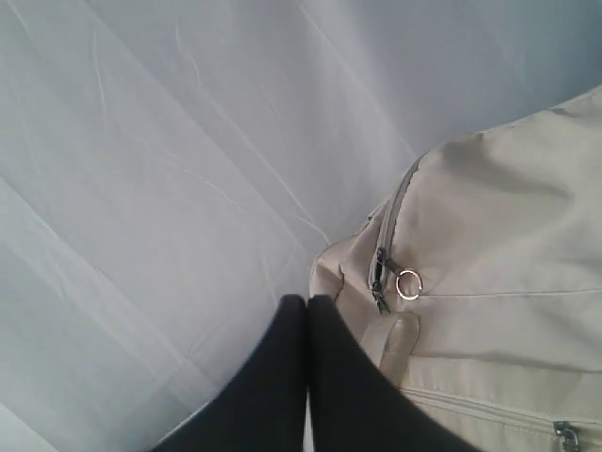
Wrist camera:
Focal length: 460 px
more remote of the spot at pixel x=136, y=201 and the spot at pixel x=526, y=287	The spot at pixel x=136, y=201.
the spot at pixel x=123, y=62/the spot at pixel x=304, y=295 closer to camera	The spot at pixel x=123, y=62.
nearer item, the spot at pixel x=18, y=373 vs the spot at pixel x=522, y=360	The spot at pixel x=522, y=360.
estimated depth of the spot at pixel x=296, y=380	8 cm.
